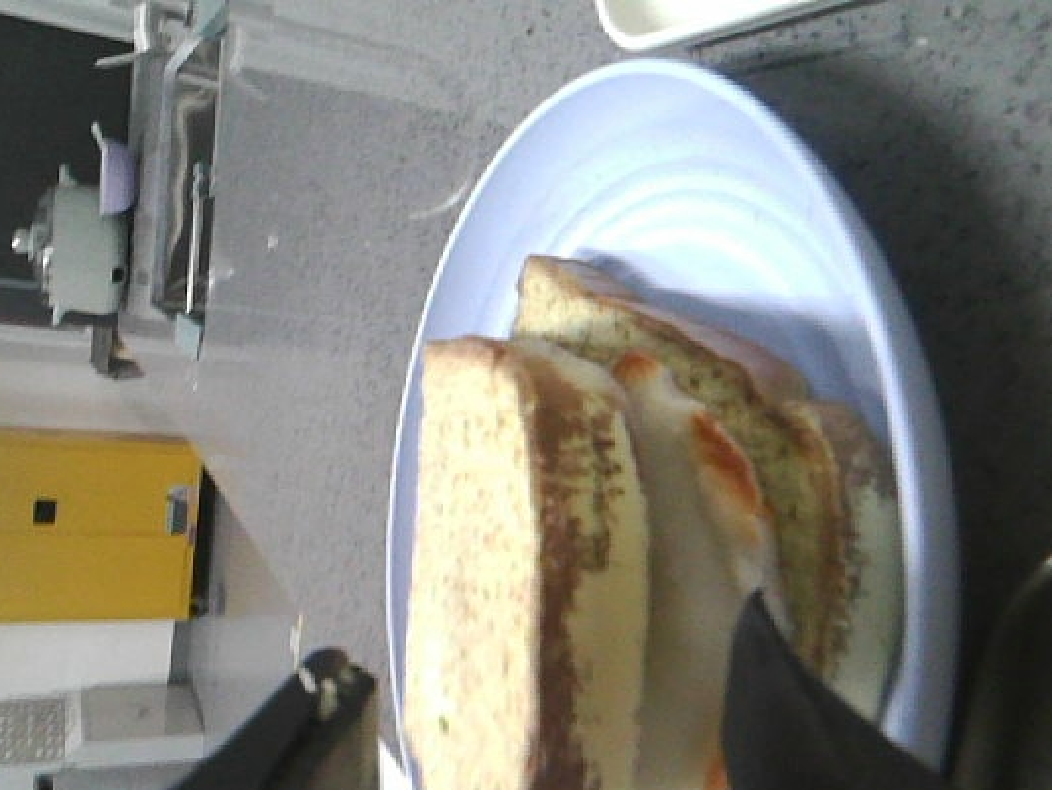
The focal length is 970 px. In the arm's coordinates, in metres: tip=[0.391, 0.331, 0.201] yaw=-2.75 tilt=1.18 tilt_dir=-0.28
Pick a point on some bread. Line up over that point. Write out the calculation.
Bread: pixel (526, 611)
Spot straight below the gripper: (916, 710)
Gap right in the picture ≈ -0.024 m
Gap up in the picture ≈ 0.014 m
Picture right, in the arm's axes = (cos(yaw), sin(yaw)) = (cos(-2.75), sin(-2.75)) = (-0.924, -0.382)
Picture up, in the arm's axes = (-sin(yaw), cos(yaw)) = (0.382, -0.924)
Move = gap right × picture right + gap up × picture up = -0.024 × (-0.924, -0.382) + 0.014 × (0.382, -0.924) = (0.028, -0.004) m
New position = tip + move = (0.391, 0.331) + (0.028, -0.004) = (0.419, 0.327) m
Length of the move = √(0.028² + (-0.004)²) = 0.028 m
Lined up before the move (within 0.02 m)? 0.028 ≥ 0.02, so no
